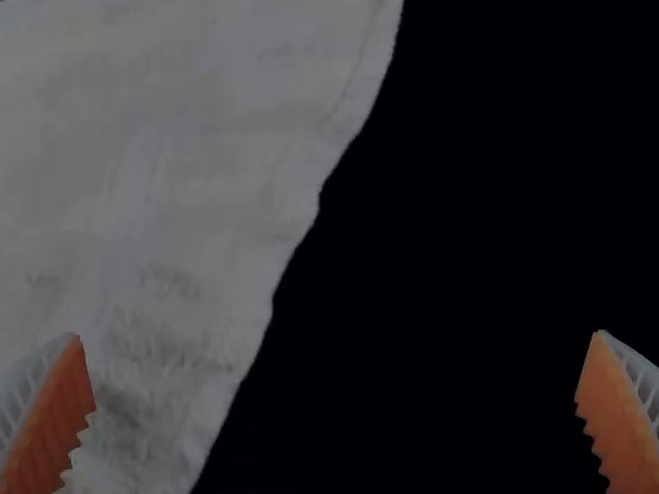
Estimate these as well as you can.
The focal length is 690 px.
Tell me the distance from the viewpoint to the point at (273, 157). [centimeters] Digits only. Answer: 24.9
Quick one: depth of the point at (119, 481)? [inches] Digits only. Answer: 8.5
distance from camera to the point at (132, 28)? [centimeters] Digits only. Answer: 30.3
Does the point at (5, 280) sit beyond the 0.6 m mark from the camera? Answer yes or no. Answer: No.
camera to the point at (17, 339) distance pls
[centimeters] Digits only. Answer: 25.1
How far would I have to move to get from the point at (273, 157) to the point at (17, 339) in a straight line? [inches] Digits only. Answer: 5.1
